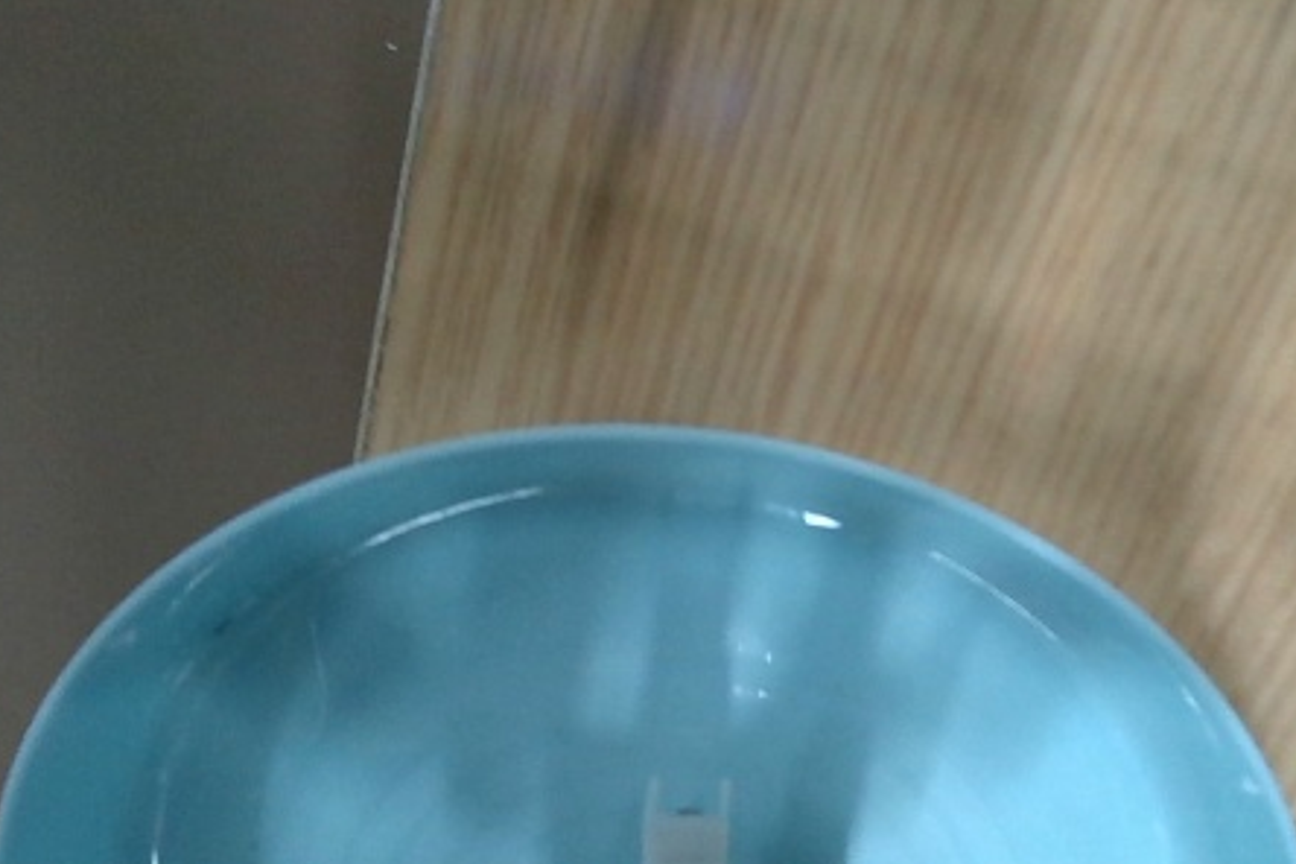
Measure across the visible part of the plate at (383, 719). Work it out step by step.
Physical size ≈ 15.1 cm
Edge pixels: (12, 773), (1282, 804)
Apparent size = √((1282 − 12)² + (804 − 773)²) = 1270 px
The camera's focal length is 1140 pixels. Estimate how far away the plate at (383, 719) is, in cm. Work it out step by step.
Depth = focal length × physical size / apparent size = 1140 × 15.1 / 1270 = 13.6 cm
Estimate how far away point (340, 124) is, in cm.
27.5
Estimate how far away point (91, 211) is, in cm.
28.5
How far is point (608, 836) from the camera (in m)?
0.156
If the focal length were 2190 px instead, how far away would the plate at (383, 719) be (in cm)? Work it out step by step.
Depth = focal length × physical size / apparent size = 2190 × 15.1 / 1270 = 26.0 cm
